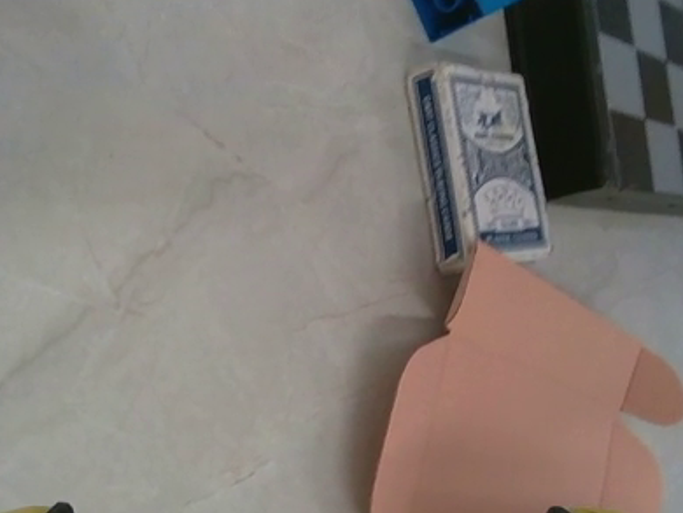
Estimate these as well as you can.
Checking: how far is point x=118, y=382 from my camera right now (centimeters)? A rough figure will do. Return JSON.
=> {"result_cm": 20}
Checking: how far is the card pack @ x=482, y=163 from my camera right now (centimeters)? A rough figure will do. Return JSON.
=> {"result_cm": 31}
Checking: how far is the tabletop @ x=18, y=125 from my camera right now (centimeters)? A rough figure will do. Return JSON.
=> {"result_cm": 19}
Checking: how far is point x=487, y=139 from my camera right now (centimeters)? A rough figure will do. Return JSON.
=> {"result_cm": 32}
Checking: how far is point x=503, y=482 from my camera right now (centimeters)? A rough figure will do. Return JSON.
=> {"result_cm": 30}
Checking: how far is point x=337, y=62 from my camera right now (centimeters)? A rough figure will do. Return JSON.
=> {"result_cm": 29}
Estimate depth: point x=468, y=440. Answer in centimeters. A rough figure will do. Return JSON.
=> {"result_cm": 29}
